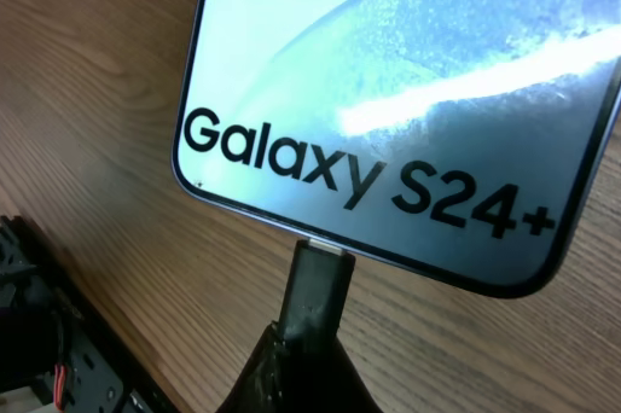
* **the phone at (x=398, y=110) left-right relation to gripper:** Right
